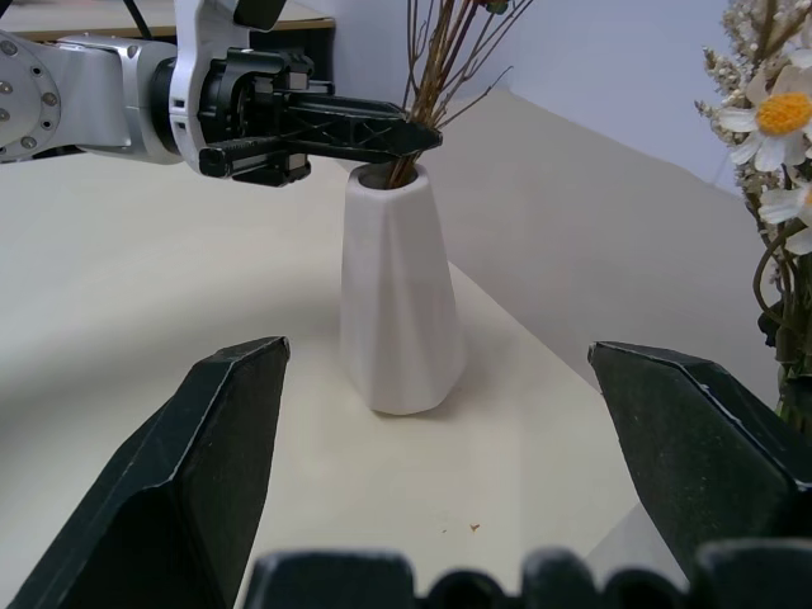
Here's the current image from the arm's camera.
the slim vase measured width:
64 mm
